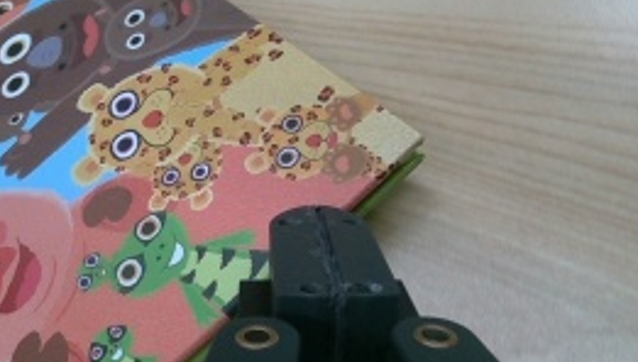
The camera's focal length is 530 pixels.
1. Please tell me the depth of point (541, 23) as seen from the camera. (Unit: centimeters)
14.9 centimeters
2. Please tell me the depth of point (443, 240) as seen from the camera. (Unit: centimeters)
12.4 centimeters
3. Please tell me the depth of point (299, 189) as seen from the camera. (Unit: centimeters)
10.6 centimeters
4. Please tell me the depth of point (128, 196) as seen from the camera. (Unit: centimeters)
12.0 centimeters
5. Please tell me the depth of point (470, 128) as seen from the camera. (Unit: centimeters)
13.8 centimeters
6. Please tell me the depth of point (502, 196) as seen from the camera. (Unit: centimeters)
12.7 centimeters
